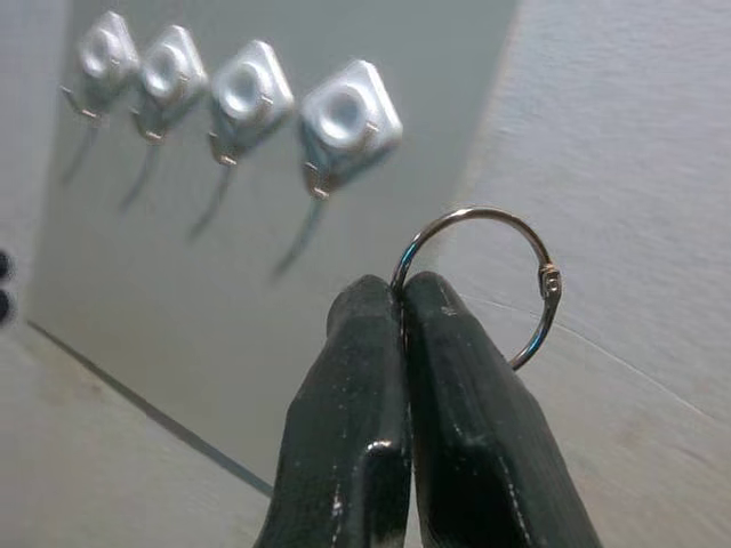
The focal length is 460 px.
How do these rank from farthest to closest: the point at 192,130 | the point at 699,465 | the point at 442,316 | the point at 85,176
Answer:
the point at 85,176, the point at 192,130, the point at 699,465, the point at 442,316

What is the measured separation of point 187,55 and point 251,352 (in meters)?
0.160

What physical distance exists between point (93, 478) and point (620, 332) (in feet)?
1.054

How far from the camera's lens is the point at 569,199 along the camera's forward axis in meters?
0.164

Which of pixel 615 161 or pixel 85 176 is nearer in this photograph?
pixel 615 161

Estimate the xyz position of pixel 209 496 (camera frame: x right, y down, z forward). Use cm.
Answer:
(-8.6, 12.5, 25.3)

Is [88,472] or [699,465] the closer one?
[699,465]

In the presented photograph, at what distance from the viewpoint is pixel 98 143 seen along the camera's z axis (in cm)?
28.4

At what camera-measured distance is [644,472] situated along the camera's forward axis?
0.521 feet

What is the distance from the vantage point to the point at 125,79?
10.58 inches

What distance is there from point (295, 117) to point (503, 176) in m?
0.098

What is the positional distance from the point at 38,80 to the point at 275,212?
0.742 feet

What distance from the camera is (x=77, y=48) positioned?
29.0 cm

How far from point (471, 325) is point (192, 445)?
0.759 ft

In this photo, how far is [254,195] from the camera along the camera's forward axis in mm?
223

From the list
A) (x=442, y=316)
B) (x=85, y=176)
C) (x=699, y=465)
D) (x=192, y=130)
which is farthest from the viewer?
(x=85, y=176)

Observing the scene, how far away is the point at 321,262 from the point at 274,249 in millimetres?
27

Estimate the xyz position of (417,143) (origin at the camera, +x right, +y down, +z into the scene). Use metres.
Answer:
(0.020, -0.050, 0.184)

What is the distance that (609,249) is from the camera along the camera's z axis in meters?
0.160

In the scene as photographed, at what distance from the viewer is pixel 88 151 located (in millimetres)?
290

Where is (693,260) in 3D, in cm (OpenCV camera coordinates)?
(10.6, -0.3, 14.9)

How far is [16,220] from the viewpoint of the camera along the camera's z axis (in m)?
0.335
